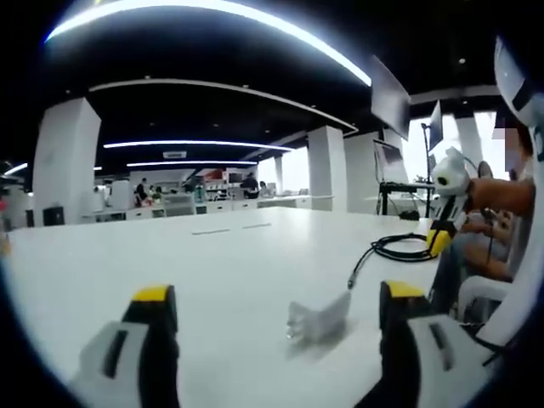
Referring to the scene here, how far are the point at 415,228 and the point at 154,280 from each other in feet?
2.168

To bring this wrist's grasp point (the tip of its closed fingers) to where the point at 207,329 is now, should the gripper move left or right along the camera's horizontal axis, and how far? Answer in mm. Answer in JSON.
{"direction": "left", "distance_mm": 61}

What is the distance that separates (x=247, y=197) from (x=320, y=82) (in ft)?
8.804

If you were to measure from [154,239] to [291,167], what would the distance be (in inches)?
225.63

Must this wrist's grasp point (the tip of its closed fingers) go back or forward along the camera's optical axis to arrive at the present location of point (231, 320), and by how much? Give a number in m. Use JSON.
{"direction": "forward", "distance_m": 0.024}

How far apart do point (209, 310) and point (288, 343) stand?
9.5 centimetres

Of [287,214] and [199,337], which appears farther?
[287,214]

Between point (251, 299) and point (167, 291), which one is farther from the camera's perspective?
point (251, 299)

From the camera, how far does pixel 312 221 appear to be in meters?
0.728

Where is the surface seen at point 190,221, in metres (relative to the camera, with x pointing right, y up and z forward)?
(-0.433, -0.092, 0.847)

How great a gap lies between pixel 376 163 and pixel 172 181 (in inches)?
232.91

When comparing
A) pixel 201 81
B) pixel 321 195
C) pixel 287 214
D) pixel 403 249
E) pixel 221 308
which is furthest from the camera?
pixel 321 195

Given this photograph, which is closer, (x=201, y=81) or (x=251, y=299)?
(x=251, y=299)

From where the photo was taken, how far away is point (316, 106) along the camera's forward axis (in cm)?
348.8

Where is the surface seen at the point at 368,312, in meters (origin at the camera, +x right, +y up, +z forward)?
(0.095, -0.111, 0.139)

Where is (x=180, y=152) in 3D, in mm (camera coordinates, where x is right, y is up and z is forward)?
(-3020, 1630, 5006)

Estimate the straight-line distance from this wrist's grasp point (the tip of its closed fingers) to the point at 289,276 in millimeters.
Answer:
139

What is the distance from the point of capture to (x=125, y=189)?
1.793 metres

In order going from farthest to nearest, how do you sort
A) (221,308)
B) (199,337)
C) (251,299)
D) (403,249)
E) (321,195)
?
(321,195), (403,249), (251,299), (221,308), (199,337)

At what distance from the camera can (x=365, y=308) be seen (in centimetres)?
14.7

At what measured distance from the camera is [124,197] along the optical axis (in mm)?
1789

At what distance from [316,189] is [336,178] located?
2.024 feet

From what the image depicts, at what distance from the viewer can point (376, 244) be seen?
12.93 inches

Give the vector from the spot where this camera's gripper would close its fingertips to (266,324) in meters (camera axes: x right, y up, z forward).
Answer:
(-0.006, -0.065, 0.018)

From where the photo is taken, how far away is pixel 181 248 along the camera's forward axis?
1.272 feet

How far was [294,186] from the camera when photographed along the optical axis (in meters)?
5.907

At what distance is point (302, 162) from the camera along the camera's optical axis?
18.623 ft
